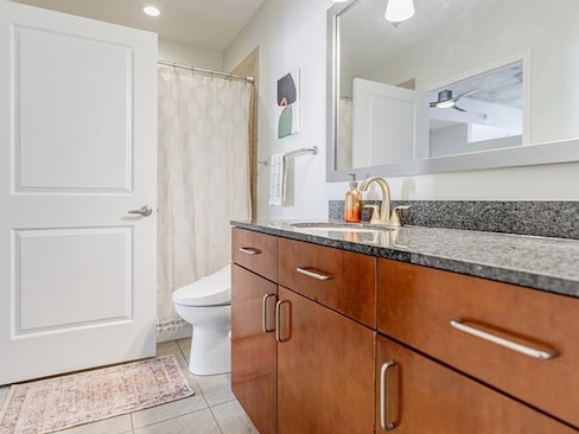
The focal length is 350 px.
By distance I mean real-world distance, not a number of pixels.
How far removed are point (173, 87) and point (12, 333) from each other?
5.53 feet

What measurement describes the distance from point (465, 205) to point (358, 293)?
1.99ft

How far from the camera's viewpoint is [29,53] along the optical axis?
1.69 metres

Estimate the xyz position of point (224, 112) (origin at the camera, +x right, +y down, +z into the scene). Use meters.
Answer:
(-0.46, -0.74, 2.42)

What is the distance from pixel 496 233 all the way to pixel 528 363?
2.15 ft

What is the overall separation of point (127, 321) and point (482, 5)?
2.16 meters

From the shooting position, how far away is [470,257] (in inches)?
23.2

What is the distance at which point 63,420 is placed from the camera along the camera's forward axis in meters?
1.40

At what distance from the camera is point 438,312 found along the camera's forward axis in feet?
1.99

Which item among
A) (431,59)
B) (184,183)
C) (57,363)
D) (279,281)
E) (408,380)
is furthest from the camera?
(184,183)

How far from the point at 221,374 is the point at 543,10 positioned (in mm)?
1955

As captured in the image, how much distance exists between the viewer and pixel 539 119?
1.00 meters

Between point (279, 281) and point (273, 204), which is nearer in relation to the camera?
point (279, 281)

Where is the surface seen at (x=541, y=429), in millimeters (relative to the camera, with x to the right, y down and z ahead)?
(328, 279, 478)

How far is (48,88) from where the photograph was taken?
1.74 meters

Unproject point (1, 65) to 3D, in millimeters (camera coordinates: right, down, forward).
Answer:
(-1420, -746, 1625)

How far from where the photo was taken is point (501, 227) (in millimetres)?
1057

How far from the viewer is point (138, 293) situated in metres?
1.98

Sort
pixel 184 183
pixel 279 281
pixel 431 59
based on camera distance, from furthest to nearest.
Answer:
pixel 184 183, pixel 431 59, pixel 279 281

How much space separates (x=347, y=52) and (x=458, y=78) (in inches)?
25.4

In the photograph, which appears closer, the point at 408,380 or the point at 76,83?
the point at 408,380

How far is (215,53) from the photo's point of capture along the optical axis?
3200 mm

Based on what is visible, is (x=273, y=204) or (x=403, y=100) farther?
(x=273, y=204)
